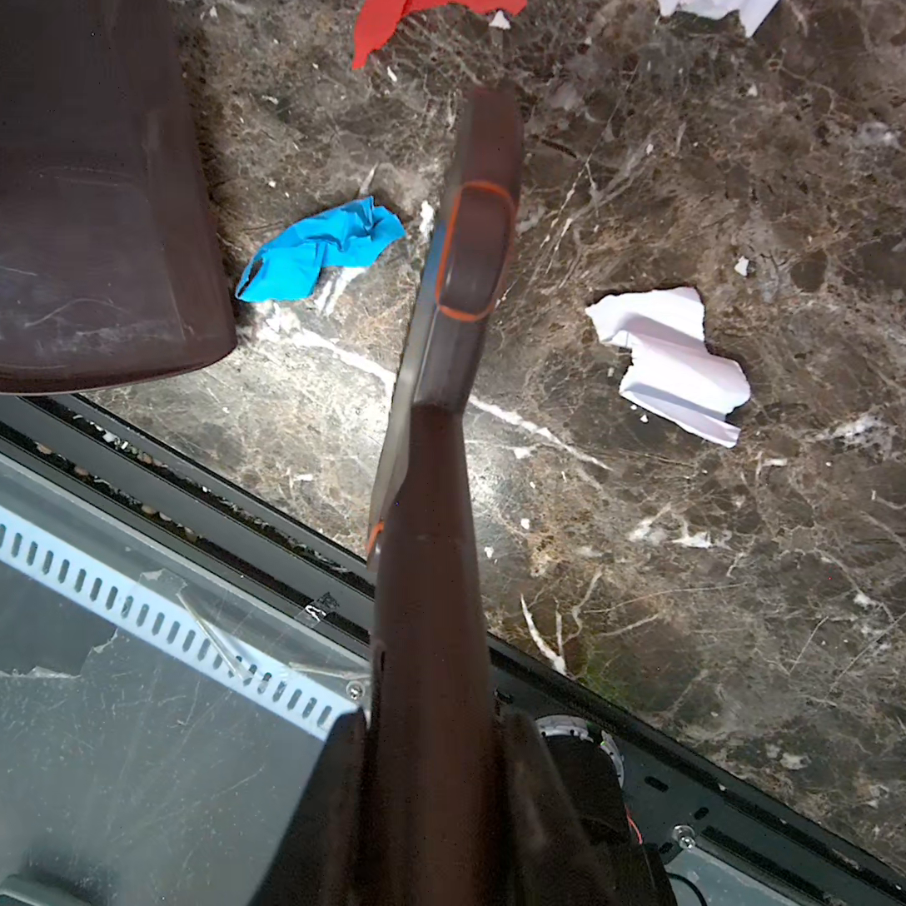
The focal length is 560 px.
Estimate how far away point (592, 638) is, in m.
0.330
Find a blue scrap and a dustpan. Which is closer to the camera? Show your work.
Blue scrap: at (318, 249), depth ≈ 27.1 cm
Dustpan: at (6, 166), depth ≈ 23.5 cm
Comparison: 23.5 < 27.1
Answer: dustpan
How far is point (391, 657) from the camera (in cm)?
9.2
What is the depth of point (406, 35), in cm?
24.7
